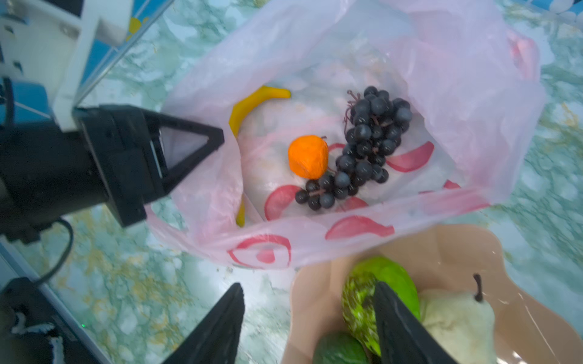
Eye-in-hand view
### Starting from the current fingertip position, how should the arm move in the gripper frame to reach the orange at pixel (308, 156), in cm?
right 0.5 centimeters / up 0.6 centimeters / forward 15.2 centimeters

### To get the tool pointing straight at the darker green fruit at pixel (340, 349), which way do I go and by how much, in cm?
right 3.2 centimeters / down 11.8 centimeters

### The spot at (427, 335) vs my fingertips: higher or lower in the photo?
lower

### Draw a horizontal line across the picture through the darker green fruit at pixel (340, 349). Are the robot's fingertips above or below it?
above

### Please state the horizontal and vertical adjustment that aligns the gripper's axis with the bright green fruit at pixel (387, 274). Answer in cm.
right 7.4 centimeters / down 6.4 centimeters

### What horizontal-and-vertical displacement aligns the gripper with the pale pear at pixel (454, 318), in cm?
right 12.3 centimeters / down 8.3 centimeters

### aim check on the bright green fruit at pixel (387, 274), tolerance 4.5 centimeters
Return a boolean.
false

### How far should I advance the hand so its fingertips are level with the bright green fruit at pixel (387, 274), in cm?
6.4 centimeters

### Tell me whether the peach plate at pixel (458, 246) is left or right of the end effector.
right

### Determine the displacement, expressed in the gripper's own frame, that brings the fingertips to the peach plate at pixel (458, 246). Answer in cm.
right 15.2 centimeters / down 5.9 centimeters / forward 9.1 centimeters

